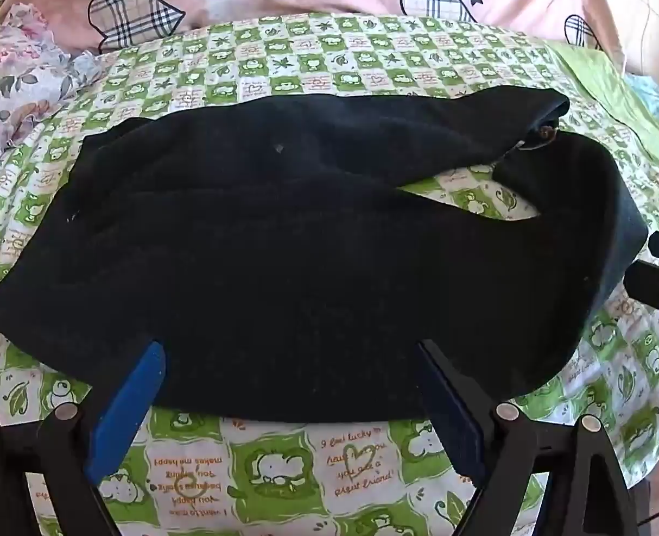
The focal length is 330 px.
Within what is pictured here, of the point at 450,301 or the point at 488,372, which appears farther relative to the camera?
the point at 450,301

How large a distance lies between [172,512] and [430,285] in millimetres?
190

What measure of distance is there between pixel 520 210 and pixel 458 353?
165 mm

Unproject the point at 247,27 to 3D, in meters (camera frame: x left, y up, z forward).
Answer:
(0.117, 0.375, 0.413)

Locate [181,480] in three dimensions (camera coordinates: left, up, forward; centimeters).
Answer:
(6.6, -10.3, 12.5)

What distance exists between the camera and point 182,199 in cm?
21.8

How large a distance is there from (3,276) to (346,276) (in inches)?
11.04

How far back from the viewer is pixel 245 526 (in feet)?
0.375

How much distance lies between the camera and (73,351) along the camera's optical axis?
5.89 inches

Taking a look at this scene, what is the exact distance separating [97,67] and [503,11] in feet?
2.669

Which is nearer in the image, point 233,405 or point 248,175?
point 233,405

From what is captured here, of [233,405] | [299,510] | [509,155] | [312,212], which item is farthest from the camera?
[509,155]

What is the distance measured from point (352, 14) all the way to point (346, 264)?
0.486m

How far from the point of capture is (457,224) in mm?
232

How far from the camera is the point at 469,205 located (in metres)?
0.264

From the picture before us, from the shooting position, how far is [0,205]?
0.719 feet

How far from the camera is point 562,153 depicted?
0.258m

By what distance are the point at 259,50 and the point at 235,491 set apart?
485 millimetres

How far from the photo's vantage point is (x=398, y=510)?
4.98 inches

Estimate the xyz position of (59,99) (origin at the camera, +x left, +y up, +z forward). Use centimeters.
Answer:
(39.5, 25.1, 33.0)

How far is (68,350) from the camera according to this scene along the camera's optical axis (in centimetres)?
14.9

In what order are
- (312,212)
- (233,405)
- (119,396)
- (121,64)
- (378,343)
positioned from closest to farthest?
(119,396) < (233,405) < (378,343) < (312,212) < (121,64)

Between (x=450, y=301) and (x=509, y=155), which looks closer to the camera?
(x=450, y=301)
